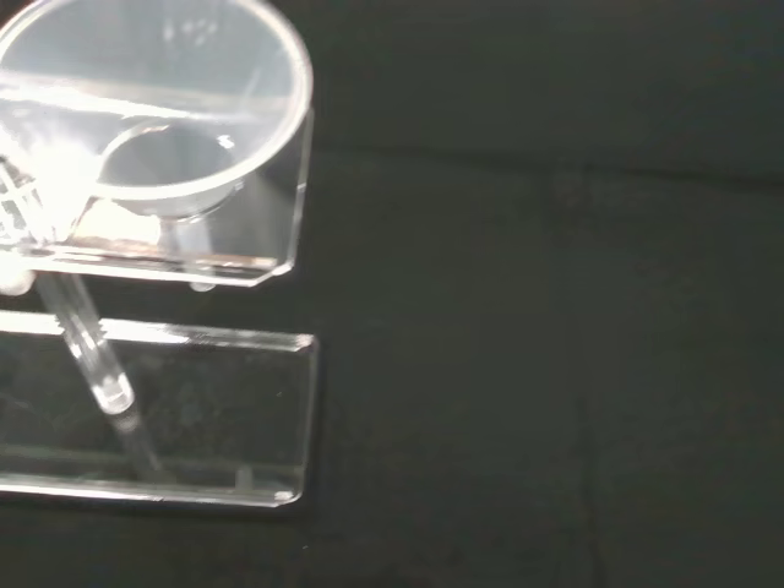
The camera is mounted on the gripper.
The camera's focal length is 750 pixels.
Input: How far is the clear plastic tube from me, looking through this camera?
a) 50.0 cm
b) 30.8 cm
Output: b
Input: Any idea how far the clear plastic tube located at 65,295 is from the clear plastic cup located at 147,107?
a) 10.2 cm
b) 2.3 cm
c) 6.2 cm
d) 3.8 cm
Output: a
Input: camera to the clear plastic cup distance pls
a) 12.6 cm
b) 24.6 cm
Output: b
